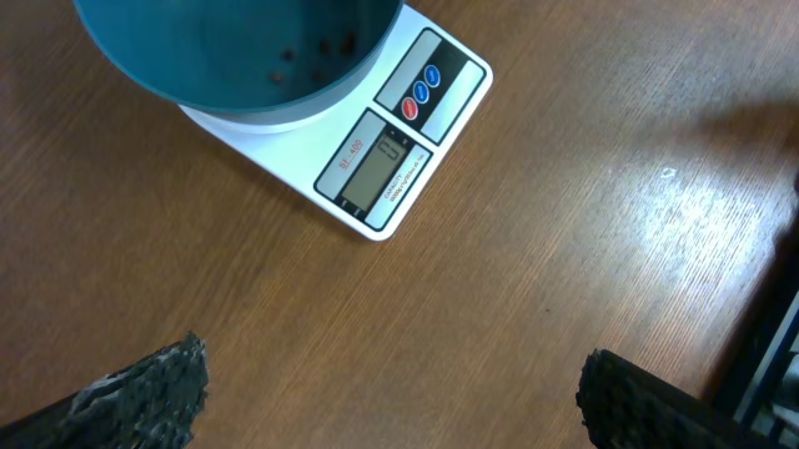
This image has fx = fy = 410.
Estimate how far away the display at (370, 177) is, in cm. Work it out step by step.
Real size ≈ 5.1 cm
Opposite edges: (353, 203), (395, 142)
Size in the image = √((395 - 353)² + (203 - 142)²) = 74 px
Depth = focal length · real size / size in the image = 410 · 5.1 / 74 = 28.3 cm
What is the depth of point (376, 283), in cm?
28.8
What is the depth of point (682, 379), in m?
0.292
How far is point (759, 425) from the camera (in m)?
0.271
